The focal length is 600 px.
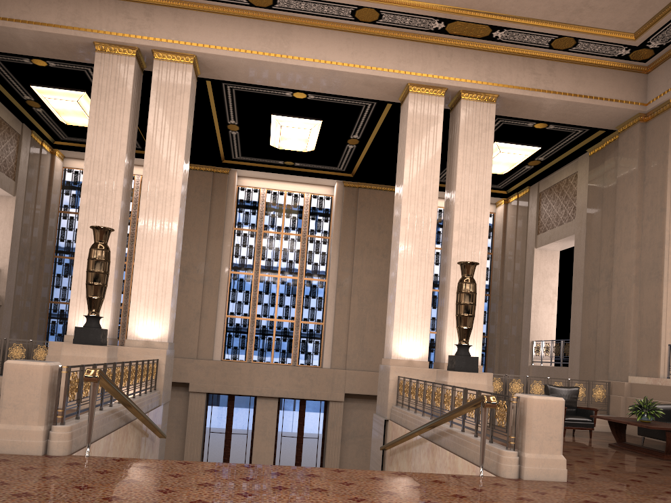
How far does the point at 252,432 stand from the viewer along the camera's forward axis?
55.8 feet

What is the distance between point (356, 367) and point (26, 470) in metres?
13.5

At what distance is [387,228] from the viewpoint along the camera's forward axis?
60.0 ft

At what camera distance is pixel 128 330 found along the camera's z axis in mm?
10404

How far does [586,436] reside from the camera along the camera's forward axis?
9980mm

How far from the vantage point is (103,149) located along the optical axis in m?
10.9

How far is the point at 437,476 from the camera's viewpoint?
5370 mm

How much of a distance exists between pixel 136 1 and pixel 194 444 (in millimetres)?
11079

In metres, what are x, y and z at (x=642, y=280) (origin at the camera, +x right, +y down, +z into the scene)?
(6.03, 0.57, 11.70)

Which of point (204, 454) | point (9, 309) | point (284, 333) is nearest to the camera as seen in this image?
point (9, 309)

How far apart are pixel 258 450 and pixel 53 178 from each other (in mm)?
9693

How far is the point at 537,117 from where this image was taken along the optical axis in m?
12.9

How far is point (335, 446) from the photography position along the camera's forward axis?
1674cm

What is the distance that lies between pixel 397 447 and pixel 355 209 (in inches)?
386

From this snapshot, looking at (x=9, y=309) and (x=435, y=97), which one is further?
(x=9, y=309)

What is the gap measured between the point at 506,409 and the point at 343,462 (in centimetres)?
1238

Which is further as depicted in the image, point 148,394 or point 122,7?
point 122,7

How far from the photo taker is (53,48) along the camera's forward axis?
37.7 feet

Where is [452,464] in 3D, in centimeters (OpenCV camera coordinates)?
(139, 254, 688)

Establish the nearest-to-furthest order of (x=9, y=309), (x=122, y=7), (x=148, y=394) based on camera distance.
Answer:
(x=148, y=394) → (x=122, y=7) → (x=9, y=309)

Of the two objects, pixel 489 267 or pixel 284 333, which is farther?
pixel 489 267

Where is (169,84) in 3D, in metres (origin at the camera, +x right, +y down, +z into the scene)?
(-3.02, -3.00, 11.23)

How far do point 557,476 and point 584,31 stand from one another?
872 centimetres
